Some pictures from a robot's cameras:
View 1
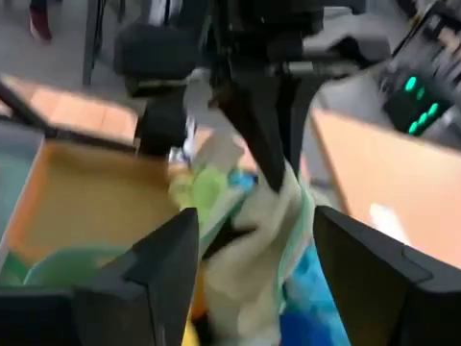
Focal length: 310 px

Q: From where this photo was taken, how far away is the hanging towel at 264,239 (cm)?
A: roughly 21 centimeters
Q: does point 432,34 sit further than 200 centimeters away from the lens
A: yep
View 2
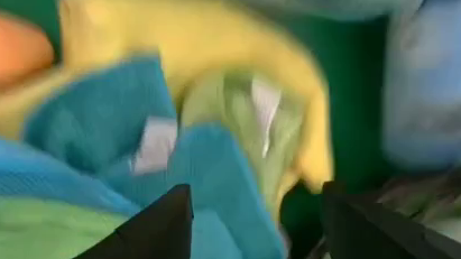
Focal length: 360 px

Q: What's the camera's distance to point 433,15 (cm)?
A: roughly 20 centimeters
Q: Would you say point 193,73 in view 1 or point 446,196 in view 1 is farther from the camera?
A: point 446,196 in view 1
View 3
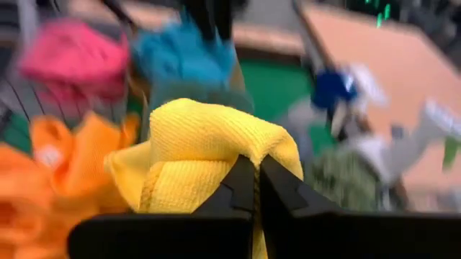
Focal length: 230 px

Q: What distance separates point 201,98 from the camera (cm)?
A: roughly 45 centimeters
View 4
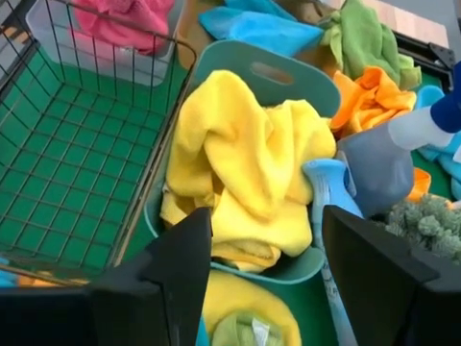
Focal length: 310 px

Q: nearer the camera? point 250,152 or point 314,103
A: point 250,152
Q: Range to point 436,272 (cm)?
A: roughly 6 centimeters
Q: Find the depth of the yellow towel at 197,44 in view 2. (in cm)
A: roughly 21 centimeters
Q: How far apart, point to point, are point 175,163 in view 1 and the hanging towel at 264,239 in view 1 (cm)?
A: roughly 41 centimeters
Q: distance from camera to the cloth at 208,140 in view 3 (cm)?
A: roughly 11 centimeters
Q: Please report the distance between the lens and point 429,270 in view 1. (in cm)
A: roughly 6 centimeters
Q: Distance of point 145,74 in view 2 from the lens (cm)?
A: roughly 20 centimeters
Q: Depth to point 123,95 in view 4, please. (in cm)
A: roughly 46 centimeters
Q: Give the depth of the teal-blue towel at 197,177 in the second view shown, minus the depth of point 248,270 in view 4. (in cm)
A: -9 centimeters
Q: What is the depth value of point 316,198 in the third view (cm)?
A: roughly 6 centimeters
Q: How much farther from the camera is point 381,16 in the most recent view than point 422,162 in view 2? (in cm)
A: 44 centimeters
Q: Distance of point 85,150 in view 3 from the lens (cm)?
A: roughly 26 centimeters
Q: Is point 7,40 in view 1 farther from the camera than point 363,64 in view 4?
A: yep
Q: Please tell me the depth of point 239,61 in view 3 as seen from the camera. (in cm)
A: roughly 70 centimeters
